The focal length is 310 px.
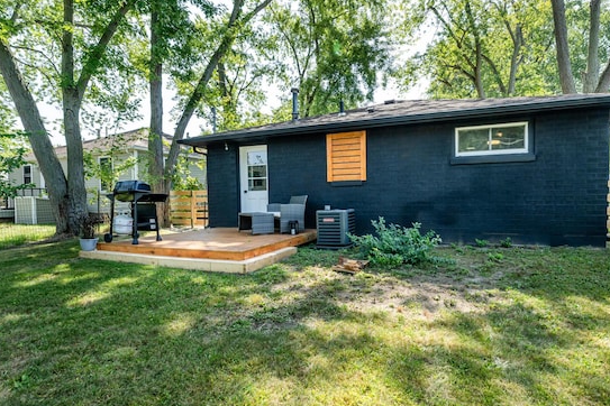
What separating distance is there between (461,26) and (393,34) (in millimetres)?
3190

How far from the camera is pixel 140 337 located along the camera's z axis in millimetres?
2486

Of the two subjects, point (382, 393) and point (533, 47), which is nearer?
point (382, 393)

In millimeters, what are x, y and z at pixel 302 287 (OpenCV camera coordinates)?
(-14, 992, 3578)

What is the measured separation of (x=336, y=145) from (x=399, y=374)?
214 inches

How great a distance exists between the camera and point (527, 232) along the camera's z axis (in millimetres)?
5288

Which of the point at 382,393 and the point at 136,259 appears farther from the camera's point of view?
the point at 136,259

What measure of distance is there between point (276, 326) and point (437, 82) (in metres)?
17.1

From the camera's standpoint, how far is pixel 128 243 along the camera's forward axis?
5.48m

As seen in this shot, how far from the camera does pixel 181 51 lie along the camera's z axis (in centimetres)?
852

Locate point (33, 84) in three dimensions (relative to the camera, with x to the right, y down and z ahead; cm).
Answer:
(-873, -382, 1061)

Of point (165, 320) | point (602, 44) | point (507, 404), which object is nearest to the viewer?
point (507, 404)

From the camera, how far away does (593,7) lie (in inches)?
357

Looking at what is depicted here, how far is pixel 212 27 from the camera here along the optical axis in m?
10.9

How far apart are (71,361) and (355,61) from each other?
1626 cm

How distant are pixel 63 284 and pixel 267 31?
48.3 feet

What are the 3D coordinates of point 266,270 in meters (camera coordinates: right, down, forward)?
(-0.52, 0.95, 4.30)

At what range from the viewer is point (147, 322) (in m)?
2.76

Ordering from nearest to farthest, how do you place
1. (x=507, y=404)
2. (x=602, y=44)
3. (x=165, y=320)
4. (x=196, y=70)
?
1. (x=507, y=404)
2. (x=165, y=320)
3. (x=196, y=70)
4. (x=602, y=44)

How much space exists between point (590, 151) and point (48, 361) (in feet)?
24.2

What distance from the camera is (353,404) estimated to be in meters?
1.58

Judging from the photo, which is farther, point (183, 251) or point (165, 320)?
point (183, 251)

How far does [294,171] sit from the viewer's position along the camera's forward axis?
7.23 metres
